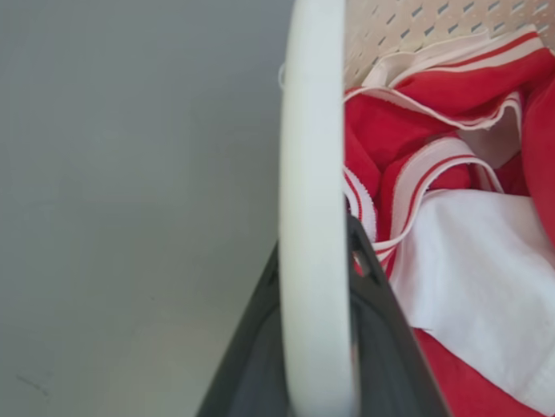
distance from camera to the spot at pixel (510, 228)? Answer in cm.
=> about 15 centimetres
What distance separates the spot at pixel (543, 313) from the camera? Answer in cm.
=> about 14 centimetres
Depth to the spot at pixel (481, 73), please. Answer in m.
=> about 0.17 metres
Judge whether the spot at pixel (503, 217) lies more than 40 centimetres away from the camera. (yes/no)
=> no
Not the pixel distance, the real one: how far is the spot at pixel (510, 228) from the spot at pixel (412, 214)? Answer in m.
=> about 0.04 metres
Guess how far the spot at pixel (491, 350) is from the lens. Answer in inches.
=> about 6 inches
